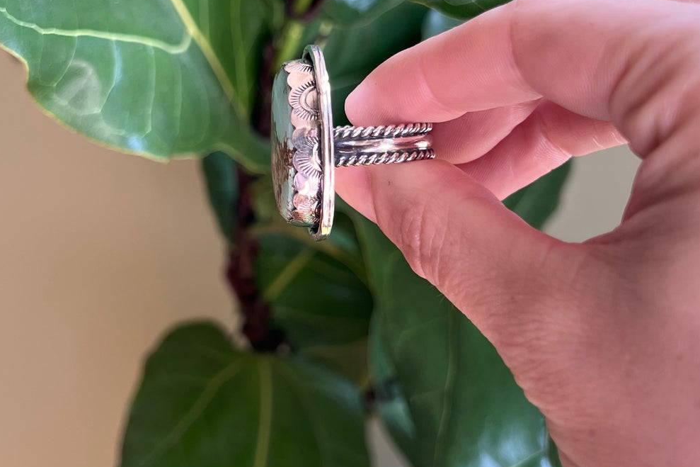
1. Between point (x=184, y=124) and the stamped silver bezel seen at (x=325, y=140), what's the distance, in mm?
47
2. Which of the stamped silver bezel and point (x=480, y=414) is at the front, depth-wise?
stamped silver bezel
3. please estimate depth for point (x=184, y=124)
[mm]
197
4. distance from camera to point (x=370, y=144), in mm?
171
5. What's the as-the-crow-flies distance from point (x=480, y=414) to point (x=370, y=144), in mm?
62
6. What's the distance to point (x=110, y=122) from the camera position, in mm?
178
